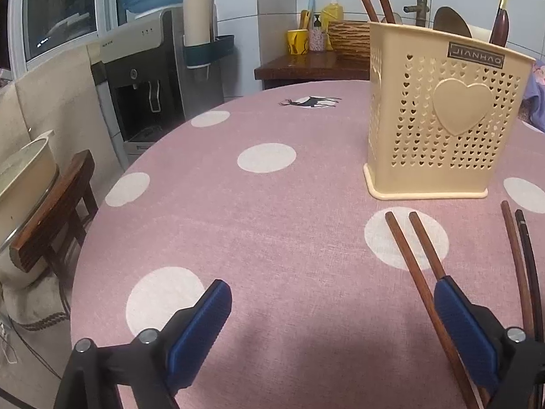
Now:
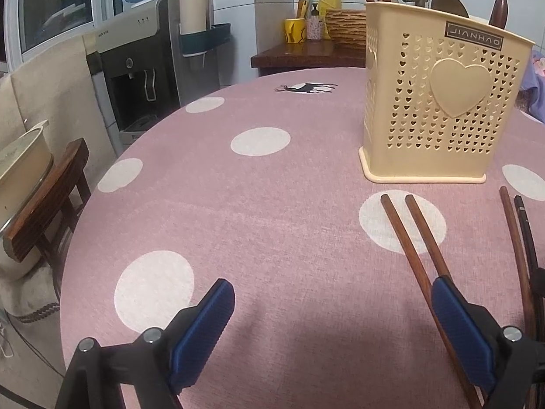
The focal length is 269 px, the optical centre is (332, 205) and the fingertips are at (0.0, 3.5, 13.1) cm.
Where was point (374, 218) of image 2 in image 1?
[378, 235]
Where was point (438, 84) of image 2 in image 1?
[441, 104]
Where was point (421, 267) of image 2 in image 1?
[424, 282]
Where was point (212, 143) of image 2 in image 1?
[218, 158]
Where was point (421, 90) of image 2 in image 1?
[424, 110]
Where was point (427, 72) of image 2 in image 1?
[430, 92]
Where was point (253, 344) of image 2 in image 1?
[263, 357]
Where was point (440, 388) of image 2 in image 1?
[441, 397]
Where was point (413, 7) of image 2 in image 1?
[416, 28]
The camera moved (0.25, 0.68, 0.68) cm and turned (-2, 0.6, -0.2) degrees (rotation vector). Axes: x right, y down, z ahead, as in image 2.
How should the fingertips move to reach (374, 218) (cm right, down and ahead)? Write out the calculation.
In image 1: (378, 235)
Lens distortion: small
Corrected for the turn = (378, 235) rotated by (2, -0.6, 0.2) degrees = (375, 226)
Shift in y = 226 − 218 = 8 px, too small to triangulate
Depth ≈ 20.8 cm
Right of the camera = (x − centre x) × depth ÷ focal length = (374 − 332) × 20.8 ÷ 269 = 3.2 cm
Down from the camera = (y − centre y) × depth ÷ focal length = (218 − 205) × 20.8 ÷ 269 = 1.0 cm
Offset = (right, down, depth) − fingertips = (3.2, 1.0, 20.8) − (0.0, 3.5, 13.1) = (3.2, -2.5, 7.7) cm
If I closed now, would that point be between the fingertips? no
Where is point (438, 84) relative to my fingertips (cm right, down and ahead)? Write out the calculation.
In image 1: (441, 104)
Lens distortion: too large to triangulate
Depth ≈ 17.8 cm
Right of the camera ≈ 8.1 cm
Down from the camera ≈ -9.2 cm
Offset = (right, down, depth) − fingertips = (8.1, -9.2, 17.8) − (0.0, 3.5, 13.1) = (8.1, -12.7, 4.7) cm
If I closed now, would that point be between the fingertips? no
